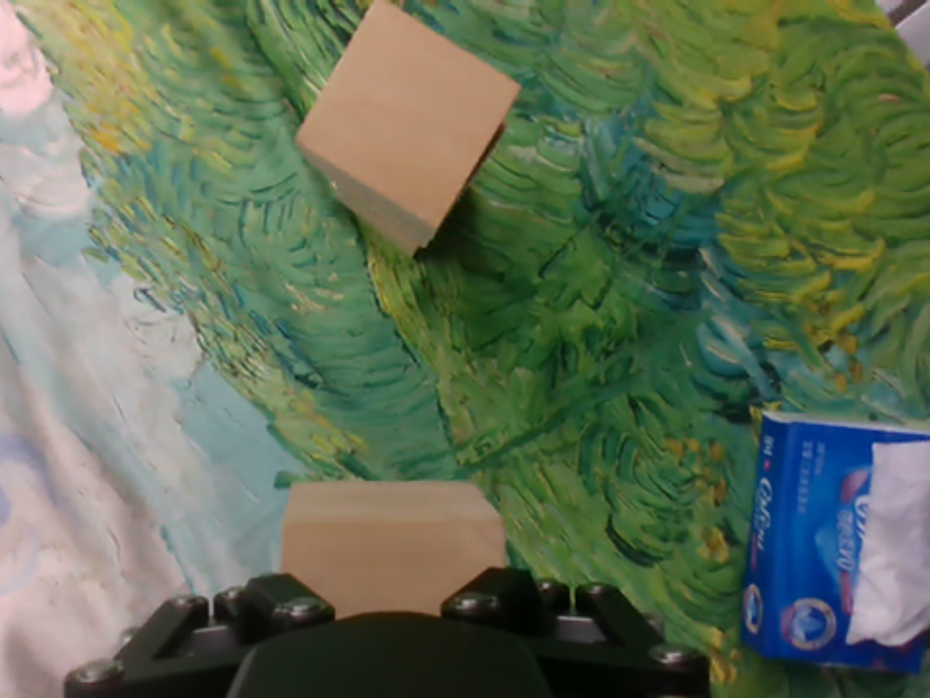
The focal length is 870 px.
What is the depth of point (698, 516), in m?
0.547
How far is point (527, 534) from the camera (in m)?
0.548
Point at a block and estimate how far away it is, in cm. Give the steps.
Location: (403, 125)
Edge pixels: (327, 82), (471, 174)
Apparent size = √((471 − 327)² + (174 − 82)²) = 171 px
True size ≈ 6.0 cm
Depth = focal length × true size ÷ apparent size = 870 × 6.0 ÷ 171 = 30.5 cm
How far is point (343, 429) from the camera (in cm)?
54.6
